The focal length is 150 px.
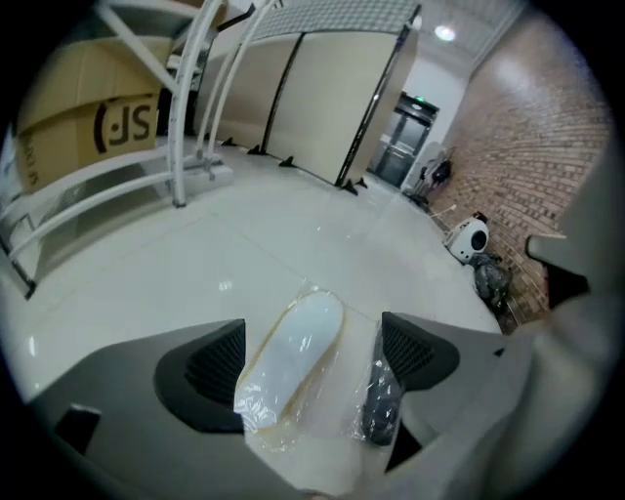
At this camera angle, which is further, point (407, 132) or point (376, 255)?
point (407, 132)

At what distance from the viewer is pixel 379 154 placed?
4485 millimetres

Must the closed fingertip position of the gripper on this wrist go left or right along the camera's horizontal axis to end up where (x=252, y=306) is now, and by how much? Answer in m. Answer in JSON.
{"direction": "left", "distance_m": 0.126}

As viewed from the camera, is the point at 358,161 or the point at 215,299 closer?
the point at 215,299

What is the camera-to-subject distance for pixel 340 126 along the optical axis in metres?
0.89

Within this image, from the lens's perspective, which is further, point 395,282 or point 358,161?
point 358,161

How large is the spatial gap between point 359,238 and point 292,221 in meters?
0.29

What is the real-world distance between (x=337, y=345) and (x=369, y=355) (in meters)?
0.07

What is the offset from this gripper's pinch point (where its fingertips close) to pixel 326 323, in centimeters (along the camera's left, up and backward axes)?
(-1.7, -10.1, -16.6)

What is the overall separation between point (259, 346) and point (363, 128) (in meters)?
1.25

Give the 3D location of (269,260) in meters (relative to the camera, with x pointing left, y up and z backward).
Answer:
(0.113, -0.033, -0.360)

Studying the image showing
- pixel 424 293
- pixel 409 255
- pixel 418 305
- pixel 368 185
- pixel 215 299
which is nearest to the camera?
pixel 215 299

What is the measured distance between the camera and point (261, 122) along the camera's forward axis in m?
1.16

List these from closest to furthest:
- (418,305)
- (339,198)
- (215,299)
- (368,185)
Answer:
(215,299) → (418,305) → (339,198) → (368,185)

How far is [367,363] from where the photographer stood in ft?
0.77

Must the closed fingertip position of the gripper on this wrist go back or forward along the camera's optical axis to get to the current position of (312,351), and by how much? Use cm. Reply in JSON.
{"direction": "forward", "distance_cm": 12.0}

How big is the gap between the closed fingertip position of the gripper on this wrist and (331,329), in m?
0.20

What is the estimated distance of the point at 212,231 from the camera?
1.176 feet

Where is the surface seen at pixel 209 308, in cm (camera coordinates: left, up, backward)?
(19.0, -11.1, -22.4)

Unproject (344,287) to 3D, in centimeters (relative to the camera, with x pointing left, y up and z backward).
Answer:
(-7.9, -10.6, -37.3)

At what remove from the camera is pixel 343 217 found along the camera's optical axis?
2.381 ft

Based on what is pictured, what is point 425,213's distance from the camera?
2651 millimetres

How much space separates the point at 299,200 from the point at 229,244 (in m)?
0.44

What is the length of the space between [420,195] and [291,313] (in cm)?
404.6

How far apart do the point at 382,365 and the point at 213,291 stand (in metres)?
0.37

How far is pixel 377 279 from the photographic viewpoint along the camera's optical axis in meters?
0.44

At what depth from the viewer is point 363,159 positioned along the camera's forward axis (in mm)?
1274
